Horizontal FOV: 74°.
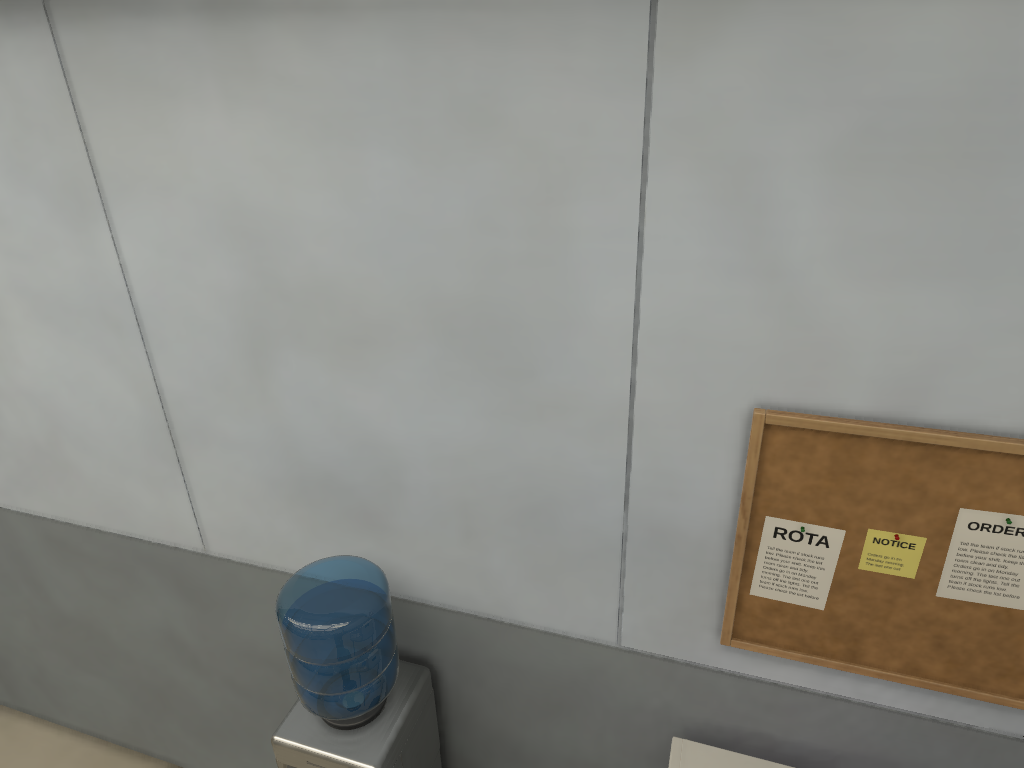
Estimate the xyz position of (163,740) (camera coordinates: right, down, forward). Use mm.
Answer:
(-1361, 1392, 2649)

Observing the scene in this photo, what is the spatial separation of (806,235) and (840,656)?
91.9 cm

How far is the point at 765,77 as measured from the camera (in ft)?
3.442

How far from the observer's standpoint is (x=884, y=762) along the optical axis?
5.141ft

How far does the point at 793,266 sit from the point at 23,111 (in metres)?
1.676

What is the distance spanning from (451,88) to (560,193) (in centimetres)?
26.7

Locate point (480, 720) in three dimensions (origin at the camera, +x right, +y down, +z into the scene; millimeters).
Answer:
(-91, 977, 1970)

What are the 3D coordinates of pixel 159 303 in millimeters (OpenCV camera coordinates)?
(-859, -196, 1653)

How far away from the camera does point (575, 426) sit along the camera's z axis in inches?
56.44

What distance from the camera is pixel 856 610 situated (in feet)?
4.571

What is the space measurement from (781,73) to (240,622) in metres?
2.076

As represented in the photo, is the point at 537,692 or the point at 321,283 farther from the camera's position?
the point at 537,692

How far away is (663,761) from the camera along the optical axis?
5.908ft

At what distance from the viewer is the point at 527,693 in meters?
1.853

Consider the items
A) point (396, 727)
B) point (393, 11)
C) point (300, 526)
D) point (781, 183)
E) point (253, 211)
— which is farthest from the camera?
point (300, 526)

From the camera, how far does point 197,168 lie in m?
1.450

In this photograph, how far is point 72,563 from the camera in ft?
7.529

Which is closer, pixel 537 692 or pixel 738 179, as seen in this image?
pixel 738 179

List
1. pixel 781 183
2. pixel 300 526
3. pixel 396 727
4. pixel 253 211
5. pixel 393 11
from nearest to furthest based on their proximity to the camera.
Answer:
1. pixel 781 183
2. pixel 393 11
3. pixel 253 211
4. pixel 396 727
5. pixel 300 526

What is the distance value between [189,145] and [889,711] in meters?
1.951

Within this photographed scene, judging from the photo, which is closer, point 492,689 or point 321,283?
point 321,283

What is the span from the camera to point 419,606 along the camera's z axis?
183.7 cm

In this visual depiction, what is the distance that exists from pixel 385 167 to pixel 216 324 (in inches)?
24.52
